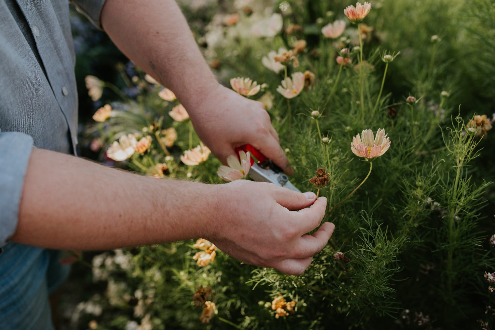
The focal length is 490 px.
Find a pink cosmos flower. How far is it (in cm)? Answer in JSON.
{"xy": [370, 144], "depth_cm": 65.8}
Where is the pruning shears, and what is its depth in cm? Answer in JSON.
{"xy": [266, 169], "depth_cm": 77.5}
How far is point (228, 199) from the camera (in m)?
0.619
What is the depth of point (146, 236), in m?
0.597
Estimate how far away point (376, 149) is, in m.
0.639
